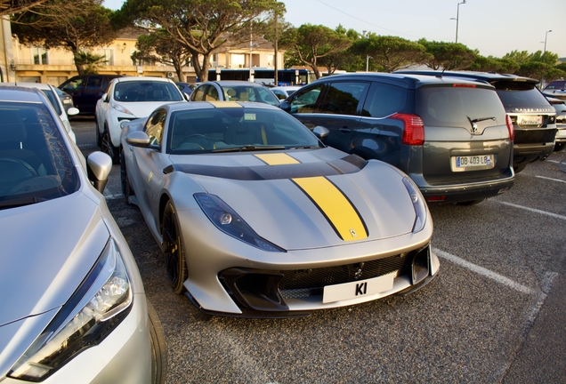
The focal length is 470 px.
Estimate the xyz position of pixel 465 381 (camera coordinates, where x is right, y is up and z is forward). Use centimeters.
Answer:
(94, -98, 241)

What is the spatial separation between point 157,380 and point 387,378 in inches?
45.3

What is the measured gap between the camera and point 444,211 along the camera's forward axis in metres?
5.57

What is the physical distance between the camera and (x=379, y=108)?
5.17 m

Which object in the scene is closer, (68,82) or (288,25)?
(68,82)

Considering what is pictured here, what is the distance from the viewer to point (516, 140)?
22.4ft

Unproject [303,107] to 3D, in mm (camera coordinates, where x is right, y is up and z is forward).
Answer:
(297, 1208, 6660)

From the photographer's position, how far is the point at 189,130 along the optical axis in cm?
414

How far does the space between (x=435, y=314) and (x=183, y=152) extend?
2.31 meters

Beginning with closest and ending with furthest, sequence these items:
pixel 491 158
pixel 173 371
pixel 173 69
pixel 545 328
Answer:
pixel 173 371
pixel 545 328
pixel 491 158
pixel 173 69

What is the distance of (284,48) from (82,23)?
19323 mm

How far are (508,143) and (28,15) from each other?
3416 cm

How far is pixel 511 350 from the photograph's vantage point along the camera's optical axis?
106 inches

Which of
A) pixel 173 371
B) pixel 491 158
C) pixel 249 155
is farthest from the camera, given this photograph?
pixel 491 158

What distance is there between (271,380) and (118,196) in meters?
4.29

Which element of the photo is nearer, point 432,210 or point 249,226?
point 249,226

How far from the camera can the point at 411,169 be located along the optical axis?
4570 millimetres

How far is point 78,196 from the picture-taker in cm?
226

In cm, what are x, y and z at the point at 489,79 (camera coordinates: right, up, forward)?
(306, 167, 696)

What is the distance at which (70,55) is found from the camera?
57781 mm

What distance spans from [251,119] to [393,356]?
2583 millimetres

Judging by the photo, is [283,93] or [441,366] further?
[283,93]

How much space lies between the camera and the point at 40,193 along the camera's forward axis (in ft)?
7.45
